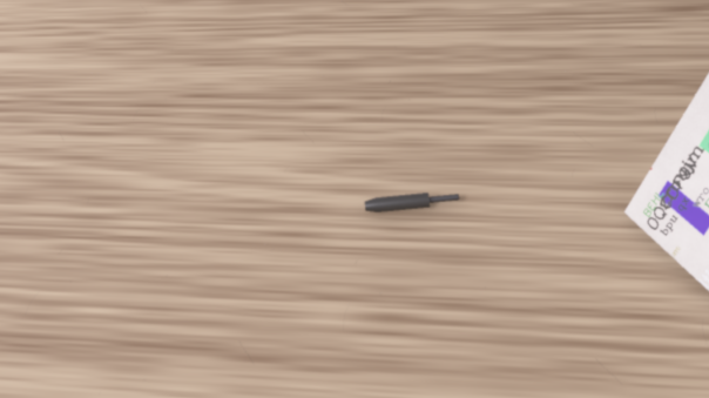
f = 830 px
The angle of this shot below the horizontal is 42 deg.
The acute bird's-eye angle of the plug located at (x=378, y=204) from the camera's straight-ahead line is 87 deg.
